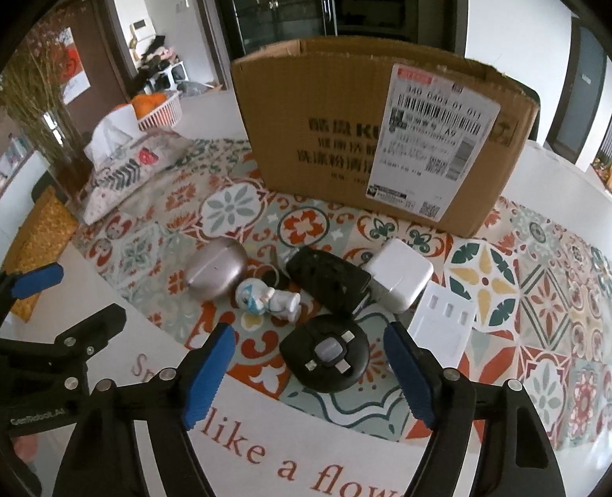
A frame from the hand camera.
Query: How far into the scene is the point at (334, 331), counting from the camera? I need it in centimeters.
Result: About 15.0 cm.
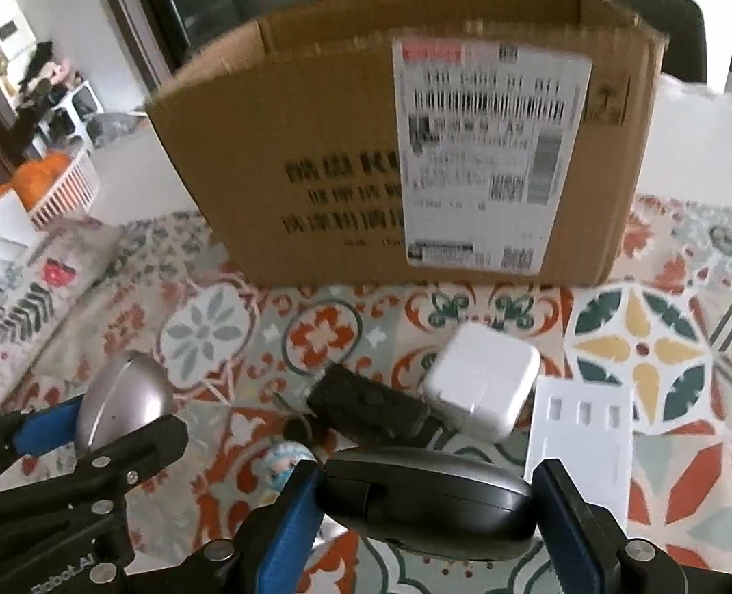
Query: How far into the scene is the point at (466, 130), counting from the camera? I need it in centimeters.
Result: About 16.3 cm.
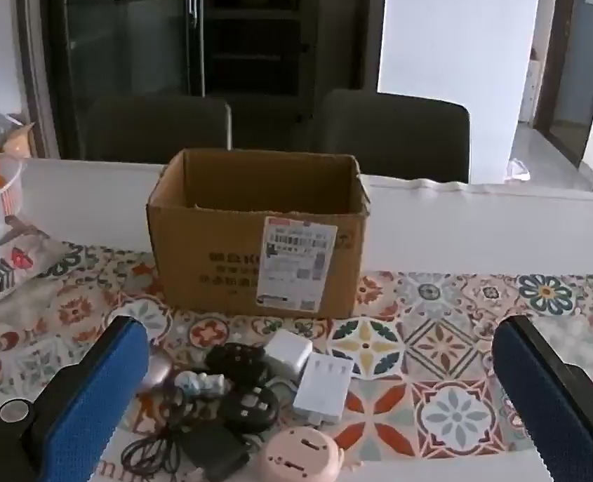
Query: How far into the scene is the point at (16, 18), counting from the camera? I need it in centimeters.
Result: About 147.5 cm.
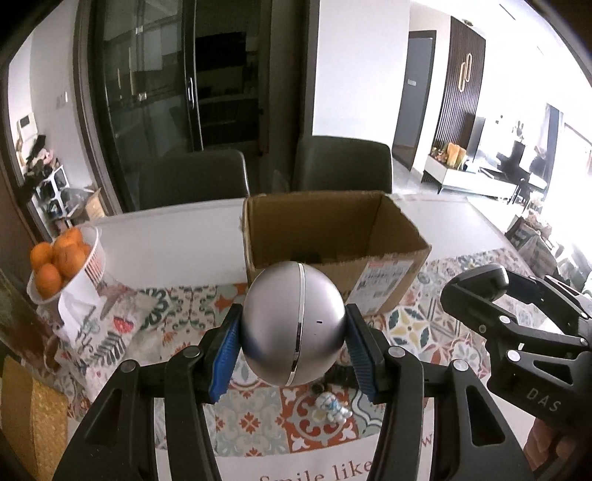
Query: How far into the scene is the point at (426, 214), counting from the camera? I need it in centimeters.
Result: About 61.3 cm.
